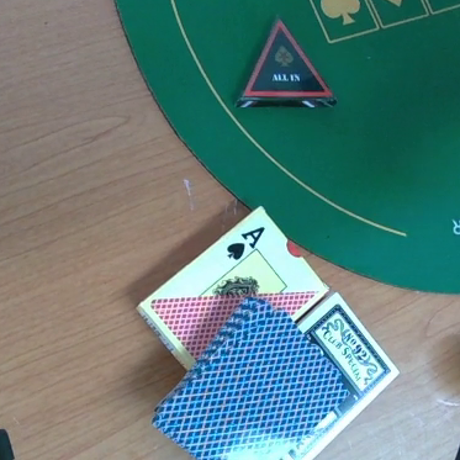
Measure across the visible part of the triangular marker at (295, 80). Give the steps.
Actual size ~ 5.5 cm
Edges: (257, 62), (334, 98)
Size in pixels = sqrt((334 - 257)**2 + (98 - 62)**2) = 85 px
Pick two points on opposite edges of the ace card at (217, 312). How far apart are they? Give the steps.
Actual size ~ 9.5 cm
Edges: (170, 351), (296, 248)
Size in pixels = sqrt((296 - 170)**2 + (351 - 248)**2) = 163 px
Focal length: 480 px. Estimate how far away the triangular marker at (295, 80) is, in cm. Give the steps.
Distance from the camera = focal length * actual size / size in pixels = 480 * 5.5 / 85 = 31.1 cm
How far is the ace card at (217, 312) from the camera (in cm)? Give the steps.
Distance from the camera = focal length * actual size / size in pixels = 480 * 9.5 / 163 = 28.0 cm
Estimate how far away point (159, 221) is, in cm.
29.2
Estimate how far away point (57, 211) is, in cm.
27.9
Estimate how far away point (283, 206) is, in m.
0.309
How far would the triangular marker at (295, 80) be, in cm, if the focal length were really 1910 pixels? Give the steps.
Distance from the camera = focal length * actual size / size in pixels = 1910 * 5.5 / 85 = 123.6 cm
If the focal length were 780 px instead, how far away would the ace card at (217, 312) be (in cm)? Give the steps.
Distance from the camera = focal length * actual size / size in pixels = 780 * 9.5 / 163 = 45.5 cm
